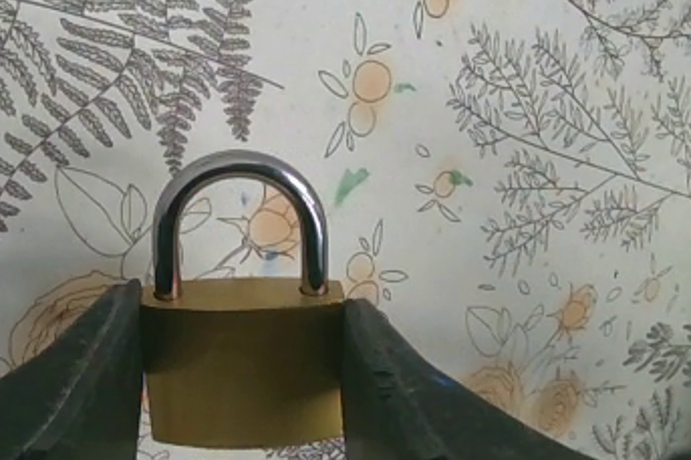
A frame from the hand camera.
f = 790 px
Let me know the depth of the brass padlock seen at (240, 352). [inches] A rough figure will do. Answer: 5 in
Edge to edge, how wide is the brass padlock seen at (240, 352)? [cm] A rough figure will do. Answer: 3 cm
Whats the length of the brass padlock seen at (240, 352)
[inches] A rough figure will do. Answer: 2 in
